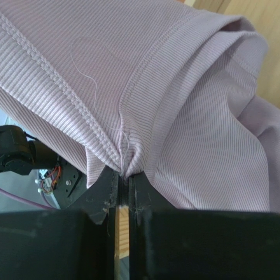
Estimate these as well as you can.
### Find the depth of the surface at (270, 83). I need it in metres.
0.282 metres

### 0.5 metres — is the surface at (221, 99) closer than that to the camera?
yes

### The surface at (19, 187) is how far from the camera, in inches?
27.2 inches

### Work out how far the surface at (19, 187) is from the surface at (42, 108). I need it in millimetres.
671 millimetres

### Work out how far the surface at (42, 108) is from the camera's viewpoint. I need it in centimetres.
10.9 centimetres

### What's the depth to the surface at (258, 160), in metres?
0.208 metres

